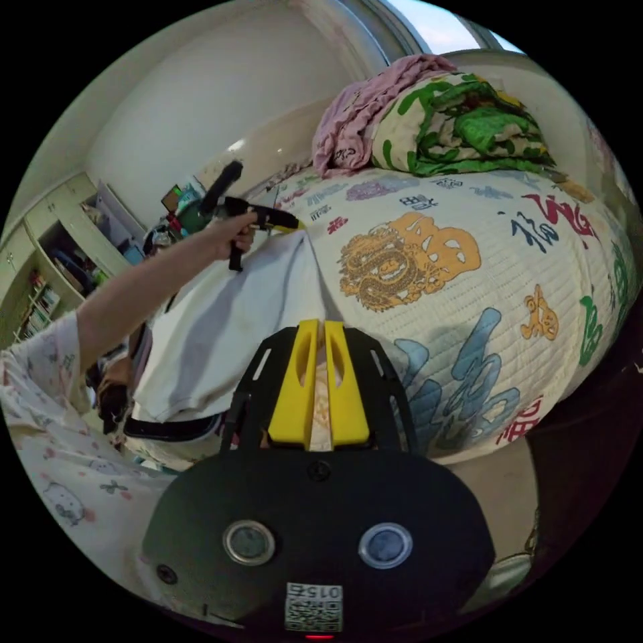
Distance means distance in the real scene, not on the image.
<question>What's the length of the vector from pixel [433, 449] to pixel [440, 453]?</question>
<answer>1.2 cm.</answer>
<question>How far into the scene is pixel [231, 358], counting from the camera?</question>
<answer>40.6 cm.</answer>
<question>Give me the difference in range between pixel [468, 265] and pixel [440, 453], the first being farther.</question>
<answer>7.8 cm.</answer>
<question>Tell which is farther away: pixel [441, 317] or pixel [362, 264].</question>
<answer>Pixel [362, 264].</answer>
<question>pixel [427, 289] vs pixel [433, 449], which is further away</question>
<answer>Pixel [427, 289].</answer>
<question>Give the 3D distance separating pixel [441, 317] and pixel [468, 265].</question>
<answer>12.9 cm.</answer>
